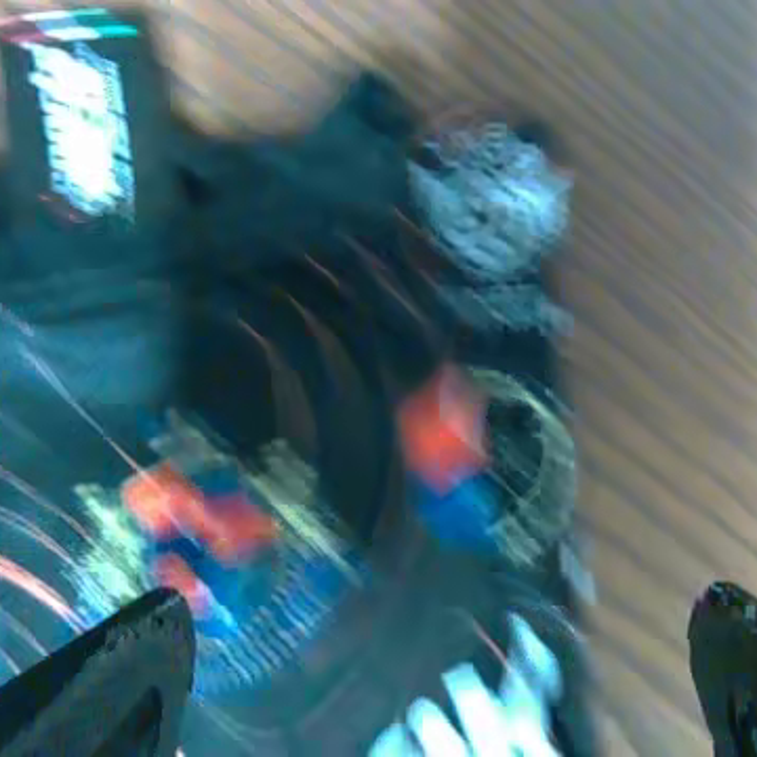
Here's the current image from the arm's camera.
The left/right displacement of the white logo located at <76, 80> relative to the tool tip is 7.2 cm to the left.
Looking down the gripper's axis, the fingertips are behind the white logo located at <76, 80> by 7.6 cm.
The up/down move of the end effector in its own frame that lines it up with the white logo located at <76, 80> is 6.6 cm up.
